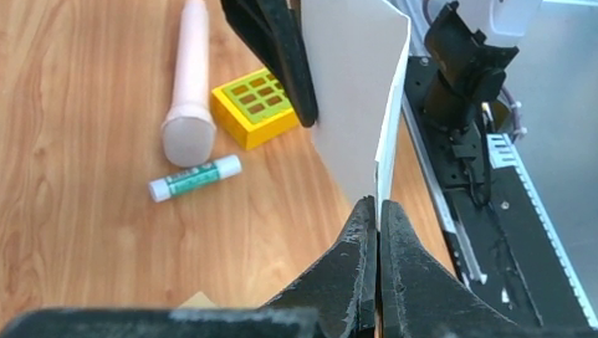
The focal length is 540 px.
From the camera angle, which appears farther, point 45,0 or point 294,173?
point 45,0

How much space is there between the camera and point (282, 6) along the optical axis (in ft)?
0.694

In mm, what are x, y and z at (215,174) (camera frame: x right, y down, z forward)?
(-75, 5, 520)

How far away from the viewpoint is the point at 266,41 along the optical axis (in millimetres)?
244

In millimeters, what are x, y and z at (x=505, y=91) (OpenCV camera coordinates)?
(271, -102, 673)

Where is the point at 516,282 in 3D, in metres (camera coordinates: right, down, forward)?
(0.217, 0.114, 0.515)

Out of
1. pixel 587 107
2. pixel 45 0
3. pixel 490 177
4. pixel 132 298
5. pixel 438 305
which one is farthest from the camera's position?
pixel 587 107

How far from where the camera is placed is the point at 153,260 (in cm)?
47.9

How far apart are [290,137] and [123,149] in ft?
0.529

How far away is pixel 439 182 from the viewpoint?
0.575 m

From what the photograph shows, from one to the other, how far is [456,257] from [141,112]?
349 mm

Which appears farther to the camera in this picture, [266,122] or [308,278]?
[266,122]

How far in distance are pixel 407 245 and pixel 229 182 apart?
44.0cm

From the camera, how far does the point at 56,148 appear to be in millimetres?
529

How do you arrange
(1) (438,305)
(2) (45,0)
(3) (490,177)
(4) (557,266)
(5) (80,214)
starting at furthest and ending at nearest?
(2) (45,0), (3) (490,177), (4) (557,266), (5) (80,214), (1) (438,305)

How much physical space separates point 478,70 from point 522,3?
7.8 cm

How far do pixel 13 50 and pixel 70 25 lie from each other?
0.064 meters

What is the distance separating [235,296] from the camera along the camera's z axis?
1.545ft

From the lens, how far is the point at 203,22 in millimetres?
626

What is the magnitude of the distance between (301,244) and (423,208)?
13.7cm

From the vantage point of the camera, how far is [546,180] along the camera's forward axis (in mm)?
602

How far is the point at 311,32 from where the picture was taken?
213 millimetres

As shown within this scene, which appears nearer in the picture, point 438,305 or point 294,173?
point 438,305
